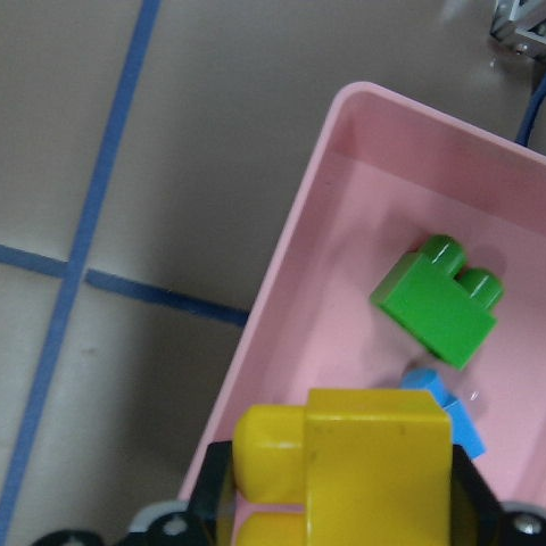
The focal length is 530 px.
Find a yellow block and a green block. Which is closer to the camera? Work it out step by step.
Yellow block: at (357, 471), depth ≈ 13.8 cm
Green block: at (440, 305), depth ≈ 27.8 cm
Comparison: 13.8 < 27.8
Answer: yellow block
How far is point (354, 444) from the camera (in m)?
0.140
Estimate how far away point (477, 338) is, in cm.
28.2
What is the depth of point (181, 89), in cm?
27.0
